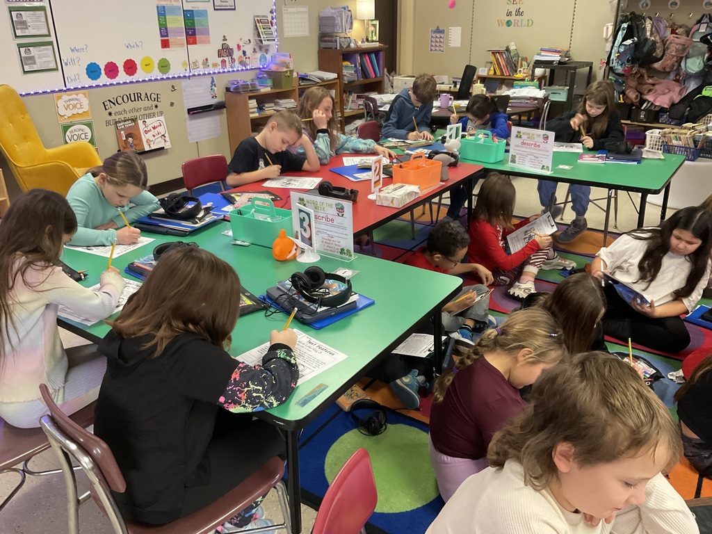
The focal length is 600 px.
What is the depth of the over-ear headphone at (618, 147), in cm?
360.4
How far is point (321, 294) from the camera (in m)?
1.74
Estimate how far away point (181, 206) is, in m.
2.54
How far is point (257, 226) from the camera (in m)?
2.27
